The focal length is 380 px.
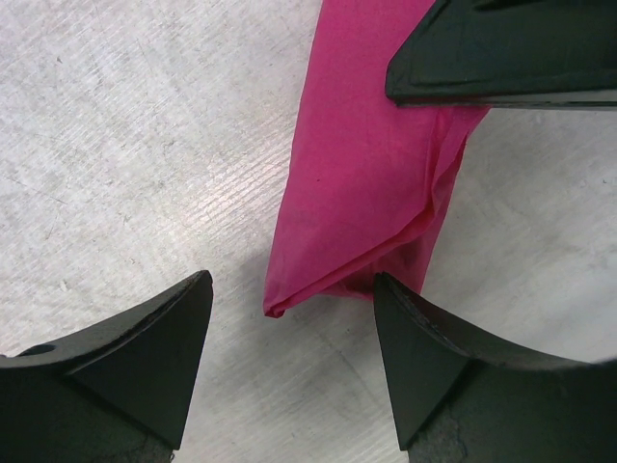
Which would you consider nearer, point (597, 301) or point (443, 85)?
point (443, 85)

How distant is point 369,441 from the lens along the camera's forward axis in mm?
183

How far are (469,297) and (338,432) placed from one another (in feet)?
0.296

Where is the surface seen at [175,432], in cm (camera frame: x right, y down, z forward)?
(-3.8, 5.7, 10.9)

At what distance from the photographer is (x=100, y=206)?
18.0cm

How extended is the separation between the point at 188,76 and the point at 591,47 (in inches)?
5.89

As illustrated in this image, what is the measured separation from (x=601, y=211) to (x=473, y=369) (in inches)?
5.82

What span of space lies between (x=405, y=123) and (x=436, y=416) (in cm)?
8.9

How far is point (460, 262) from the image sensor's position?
17.1 centimetres

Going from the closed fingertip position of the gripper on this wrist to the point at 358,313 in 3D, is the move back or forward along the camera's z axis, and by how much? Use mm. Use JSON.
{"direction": "forward", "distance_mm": 27}

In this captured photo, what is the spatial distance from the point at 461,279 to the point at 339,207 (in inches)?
3.00

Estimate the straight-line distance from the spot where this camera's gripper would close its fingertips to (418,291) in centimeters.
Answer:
6.0

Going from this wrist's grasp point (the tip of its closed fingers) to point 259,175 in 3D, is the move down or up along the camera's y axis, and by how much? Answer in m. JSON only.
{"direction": "up", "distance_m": 0.045}

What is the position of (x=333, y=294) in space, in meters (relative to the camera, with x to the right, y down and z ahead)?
(0.012, 0.027, 0.173)

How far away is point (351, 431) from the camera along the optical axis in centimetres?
18.3

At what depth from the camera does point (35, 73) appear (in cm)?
17.6

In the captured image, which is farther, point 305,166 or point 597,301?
point 597,301

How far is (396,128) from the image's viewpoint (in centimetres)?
12.7

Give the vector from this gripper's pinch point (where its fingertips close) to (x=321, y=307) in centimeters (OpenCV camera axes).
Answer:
(1.2, 1.6, 2.8)

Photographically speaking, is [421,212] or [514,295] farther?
[514,295]

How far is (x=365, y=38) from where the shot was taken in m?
0.133

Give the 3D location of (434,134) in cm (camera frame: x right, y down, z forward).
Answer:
(4.1, -3.2, 12.1)

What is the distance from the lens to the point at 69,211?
0.597 ft

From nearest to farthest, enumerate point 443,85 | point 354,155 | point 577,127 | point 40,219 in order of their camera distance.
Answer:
point 443,85 → point 354,155 → point 577,127 → point 40,219

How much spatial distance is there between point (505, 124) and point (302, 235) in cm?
10.3

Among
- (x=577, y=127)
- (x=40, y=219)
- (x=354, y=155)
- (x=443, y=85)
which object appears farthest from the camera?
(x=40, y=219)

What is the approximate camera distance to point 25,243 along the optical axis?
18.5 cm
